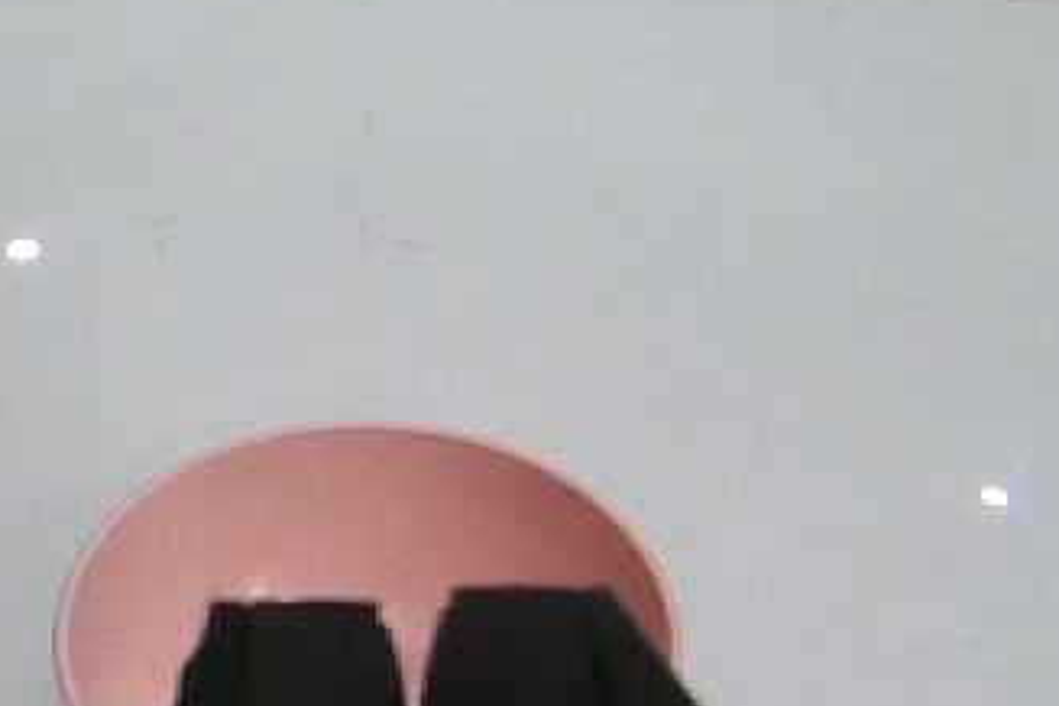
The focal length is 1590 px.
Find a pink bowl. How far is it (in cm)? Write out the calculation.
Pixel: (380, 513)
Endpoints: (55, 641), (611, 514)
Apparent size = sqrt((611 - 55)**2 + (641 - 514)**2) = 570 px
Actual size ~ 13.3 cm
Distance from the camera = focal length * actual size / apparent size = 1590 * 13.3 / 570 = 37.1 cm
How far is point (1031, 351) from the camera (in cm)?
54.2
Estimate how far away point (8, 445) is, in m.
0.482
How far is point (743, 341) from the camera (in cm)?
54.3
